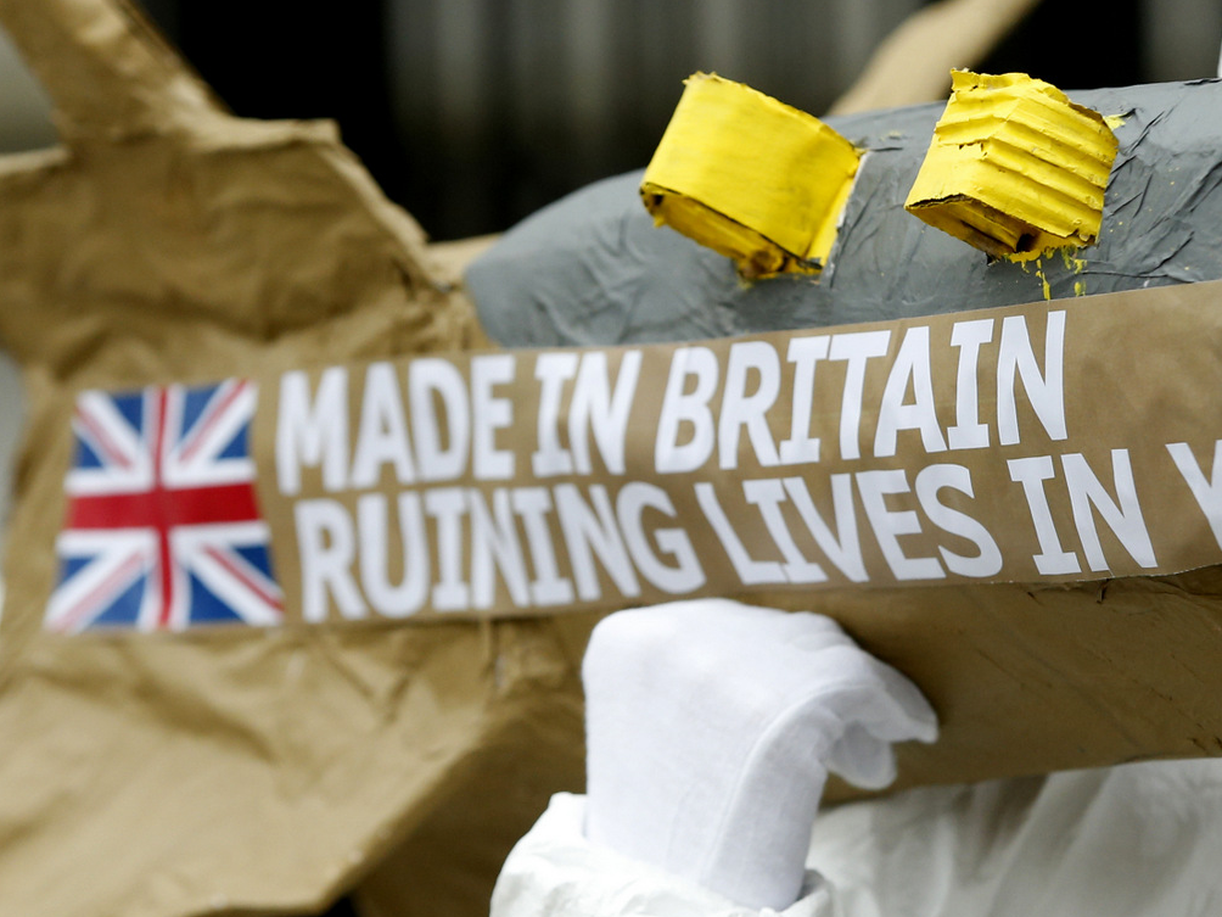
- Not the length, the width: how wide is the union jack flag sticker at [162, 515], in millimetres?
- about 91 mm
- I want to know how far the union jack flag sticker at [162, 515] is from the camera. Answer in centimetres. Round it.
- about 121 cm
